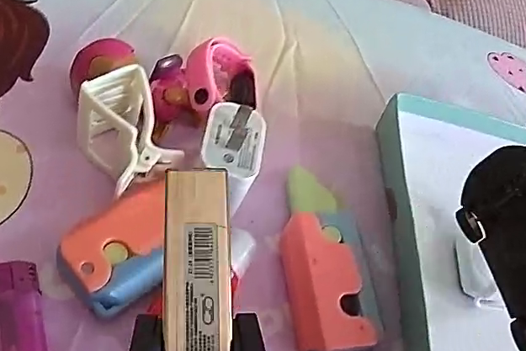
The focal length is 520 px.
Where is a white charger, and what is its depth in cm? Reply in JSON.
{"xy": [235, 141], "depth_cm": 23.3}
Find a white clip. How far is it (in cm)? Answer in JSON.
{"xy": [116, 116], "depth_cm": 21.6}
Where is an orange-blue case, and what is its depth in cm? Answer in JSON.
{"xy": [107, 251], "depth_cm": 21.4}
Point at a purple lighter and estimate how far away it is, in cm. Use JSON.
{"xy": [23, 342], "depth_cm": 19.3}
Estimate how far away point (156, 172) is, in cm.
23.9
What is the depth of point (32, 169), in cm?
24.9
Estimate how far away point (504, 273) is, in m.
0.139
